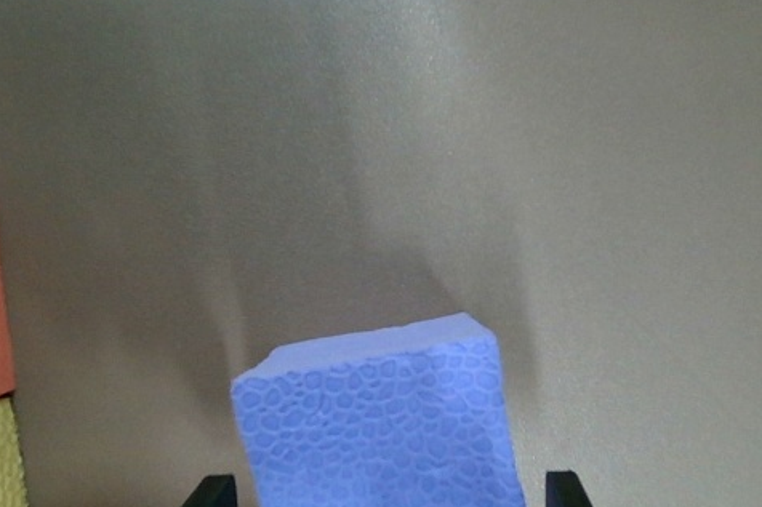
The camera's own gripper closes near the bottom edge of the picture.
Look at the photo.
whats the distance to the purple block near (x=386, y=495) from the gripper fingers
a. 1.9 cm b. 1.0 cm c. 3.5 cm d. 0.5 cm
c.
